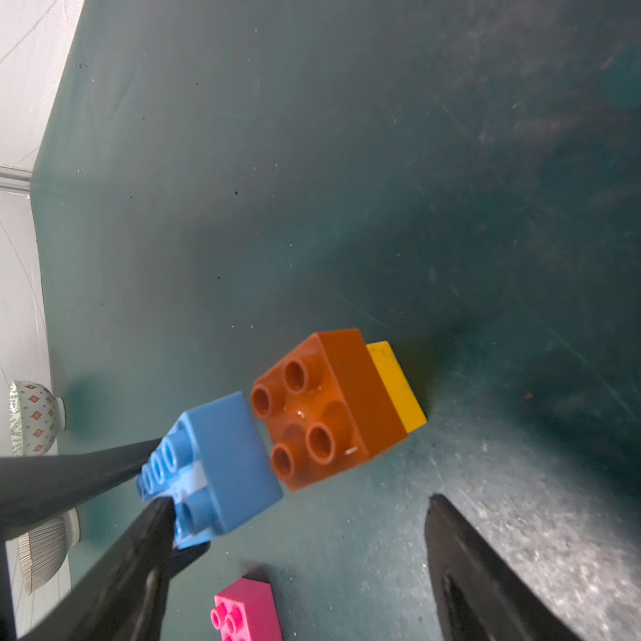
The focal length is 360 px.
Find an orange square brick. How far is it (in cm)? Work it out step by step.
Location: (325, 408)
Endpoints: (268, 431), (380, 379)
Size in pixels = √((380 - 268)² + (431 - 379)²) = 123 px
Real size ≈ 3.4 cm
Distance = focal length × real size / size in pixels = 360 × 3.4 / 123 = 10.0 cm
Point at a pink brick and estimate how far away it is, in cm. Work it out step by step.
Location: (243, 615)
Endpoints: (213, 609), (275, 609)
Size in pixels = 275 - 213 = 62 px
Real size ≈ 3.4 cm
Distance = focal length × real size / size in pixels = 360 × 3.4 / 62 = 19.7 cm
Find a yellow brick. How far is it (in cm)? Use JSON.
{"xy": [400, 385], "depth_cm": 13.5}
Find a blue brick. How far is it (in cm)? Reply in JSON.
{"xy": [208, 466], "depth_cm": 9.7}
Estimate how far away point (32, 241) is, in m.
0.719
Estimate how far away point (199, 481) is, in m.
0.097
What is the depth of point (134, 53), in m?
0.325
